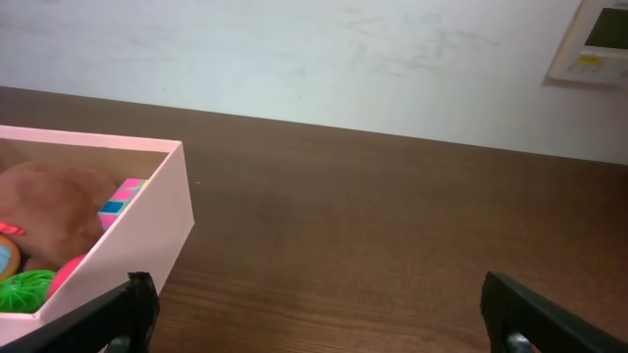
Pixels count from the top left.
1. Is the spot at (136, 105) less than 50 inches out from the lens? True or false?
true
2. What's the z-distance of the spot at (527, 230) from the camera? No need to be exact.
Roughly 16 inches from the viewpoint.
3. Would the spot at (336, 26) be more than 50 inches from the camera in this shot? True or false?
false
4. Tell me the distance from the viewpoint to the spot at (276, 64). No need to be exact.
The camera is 22 inches from the spot at (276, 64).
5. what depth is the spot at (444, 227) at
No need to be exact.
Somewhere near 15 inches.
